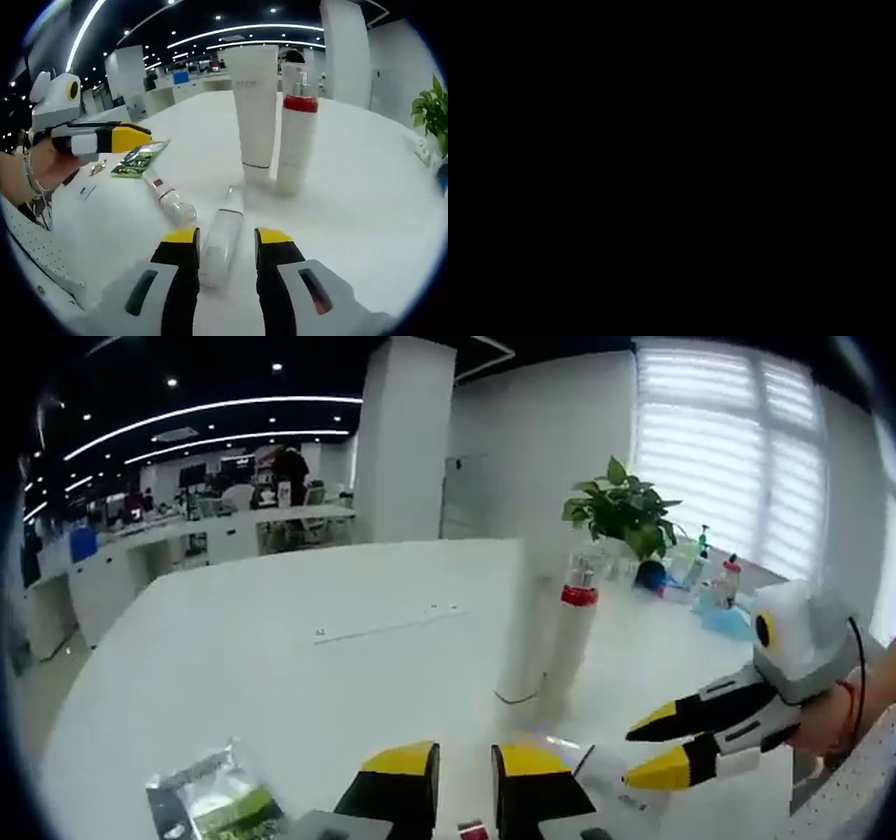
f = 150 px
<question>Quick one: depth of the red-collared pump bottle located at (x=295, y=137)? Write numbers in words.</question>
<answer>One hundred forty millimetres</answer>
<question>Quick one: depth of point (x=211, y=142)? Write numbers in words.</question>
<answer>Three hundred forty-five millimetres</answer>
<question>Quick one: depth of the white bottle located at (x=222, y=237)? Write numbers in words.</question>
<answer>One hundred thirty-two millimetres</answer>
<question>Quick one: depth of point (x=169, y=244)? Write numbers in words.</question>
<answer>Eighty millimetres</answer>
